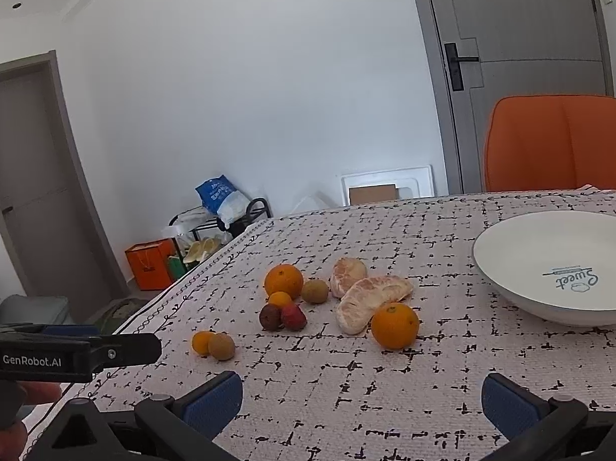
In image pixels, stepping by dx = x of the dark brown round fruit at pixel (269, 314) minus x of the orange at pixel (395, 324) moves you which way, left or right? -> Left
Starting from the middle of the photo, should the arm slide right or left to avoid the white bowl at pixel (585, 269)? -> Left
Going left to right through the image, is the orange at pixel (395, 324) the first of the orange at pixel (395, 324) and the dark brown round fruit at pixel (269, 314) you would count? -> No
